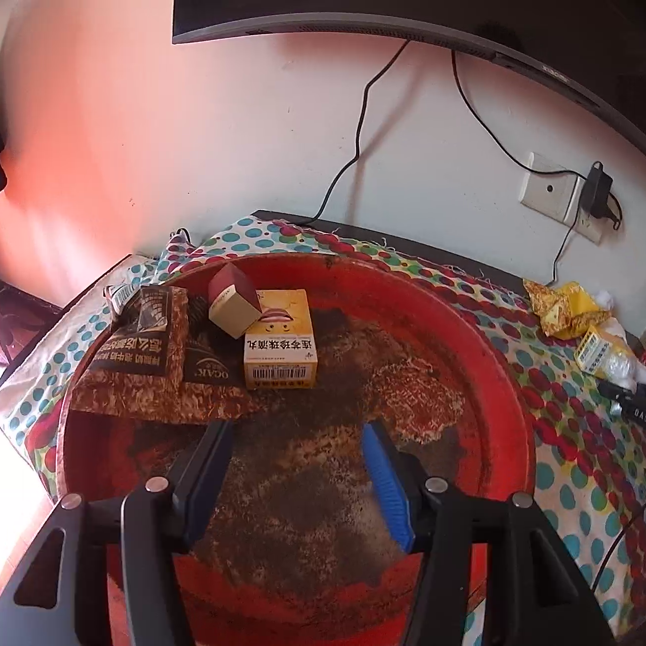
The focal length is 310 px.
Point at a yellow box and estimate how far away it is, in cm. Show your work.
Pixel: (280, 355)
Opposite edges: (244, 339), (314, 338)
Span in the image = sqrt((314 - 244)^2 + (339 - 338)^2) = 70 px
Actual span: about 5.0 cm
Depth = focal length * actual span / span in the image = 310 * 5.0 / 70 = 22.1 cm
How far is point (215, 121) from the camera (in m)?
0.400
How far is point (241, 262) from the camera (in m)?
0.283
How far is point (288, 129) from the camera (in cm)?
38.3
